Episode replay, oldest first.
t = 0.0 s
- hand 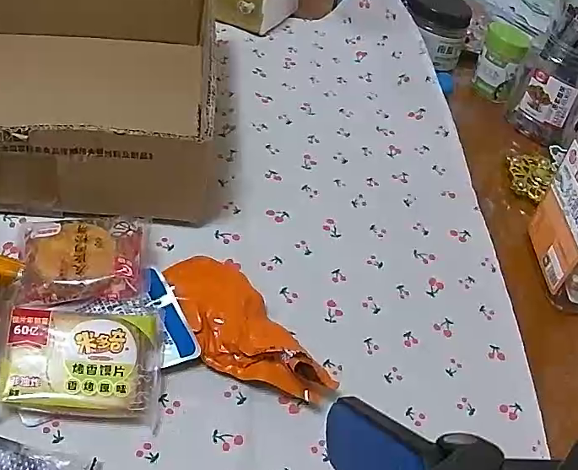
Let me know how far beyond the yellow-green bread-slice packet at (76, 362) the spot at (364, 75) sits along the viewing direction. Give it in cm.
31.2

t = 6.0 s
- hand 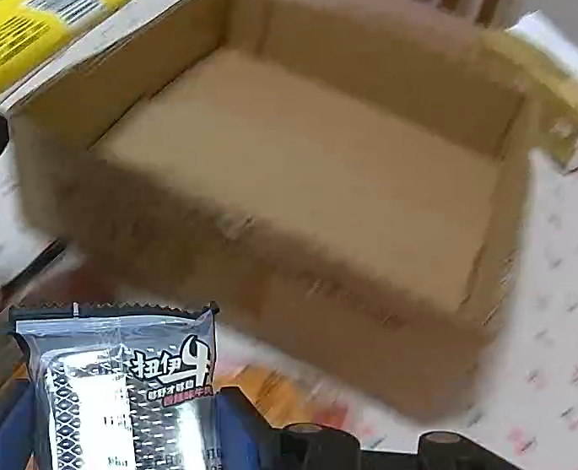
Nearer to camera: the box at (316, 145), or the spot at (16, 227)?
spot at (16, 227)

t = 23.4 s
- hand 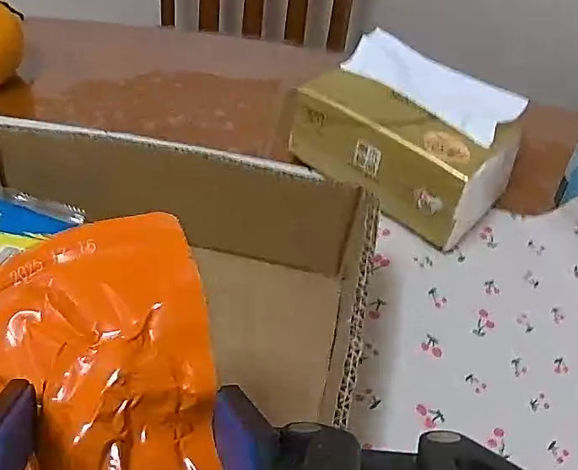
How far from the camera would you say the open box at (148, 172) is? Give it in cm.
32.4

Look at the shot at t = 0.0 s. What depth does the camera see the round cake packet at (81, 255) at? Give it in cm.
36.8

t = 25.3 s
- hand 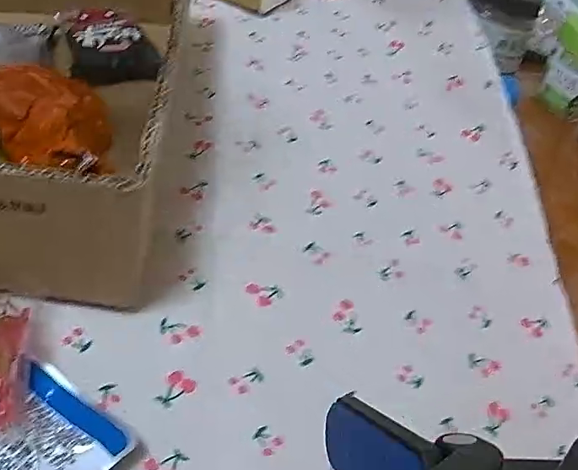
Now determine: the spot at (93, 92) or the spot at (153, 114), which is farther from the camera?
spot at (93, 92)

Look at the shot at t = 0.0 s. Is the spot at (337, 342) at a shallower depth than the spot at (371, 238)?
Yep

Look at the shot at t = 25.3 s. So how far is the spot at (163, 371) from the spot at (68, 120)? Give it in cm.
12.6

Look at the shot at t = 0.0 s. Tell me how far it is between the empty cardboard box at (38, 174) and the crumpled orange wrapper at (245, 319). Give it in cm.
16.4

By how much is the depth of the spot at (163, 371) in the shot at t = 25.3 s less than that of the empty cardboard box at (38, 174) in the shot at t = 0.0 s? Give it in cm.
13.2

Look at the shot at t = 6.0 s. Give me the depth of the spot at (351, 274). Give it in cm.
25.6

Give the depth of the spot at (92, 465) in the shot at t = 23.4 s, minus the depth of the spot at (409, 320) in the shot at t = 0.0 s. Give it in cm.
-29.7

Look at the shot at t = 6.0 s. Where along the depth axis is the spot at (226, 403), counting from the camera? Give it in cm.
12.4

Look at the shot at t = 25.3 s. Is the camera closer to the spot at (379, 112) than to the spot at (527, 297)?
Nope

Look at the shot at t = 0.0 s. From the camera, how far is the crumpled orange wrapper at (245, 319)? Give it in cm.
36.9

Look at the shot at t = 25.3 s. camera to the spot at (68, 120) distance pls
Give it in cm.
28.1

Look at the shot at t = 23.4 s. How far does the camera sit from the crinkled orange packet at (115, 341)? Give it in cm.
13.7

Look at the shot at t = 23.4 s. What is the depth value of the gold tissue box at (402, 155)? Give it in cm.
37.4

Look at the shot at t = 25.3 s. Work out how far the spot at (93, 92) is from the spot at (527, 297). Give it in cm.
26.0

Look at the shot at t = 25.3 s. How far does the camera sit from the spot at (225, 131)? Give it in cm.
36.6

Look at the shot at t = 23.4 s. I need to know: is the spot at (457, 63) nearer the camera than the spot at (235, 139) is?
Nope

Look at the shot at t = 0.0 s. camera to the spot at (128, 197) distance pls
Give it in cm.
40.8

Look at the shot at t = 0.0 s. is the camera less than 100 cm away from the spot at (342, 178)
Yep

